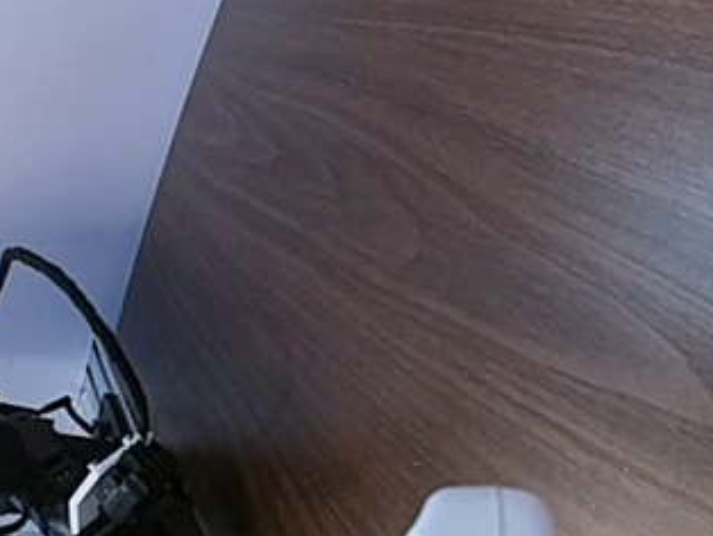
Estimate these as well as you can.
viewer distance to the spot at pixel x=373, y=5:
17.5 inches
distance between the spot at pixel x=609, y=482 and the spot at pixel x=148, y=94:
25.2 inches
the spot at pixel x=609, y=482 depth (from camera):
9.4 inches
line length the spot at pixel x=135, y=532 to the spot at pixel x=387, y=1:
13.3 inches
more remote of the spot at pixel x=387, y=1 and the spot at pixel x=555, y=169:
The spot at pixel x=387, y=1
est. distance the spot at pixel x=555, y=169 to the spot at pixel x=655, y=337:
3.3 inches
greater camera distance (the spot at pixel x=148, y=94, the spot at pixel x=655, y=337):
The spot at pixel x=148, y=94
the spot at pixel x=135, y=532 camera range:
16.2 inches
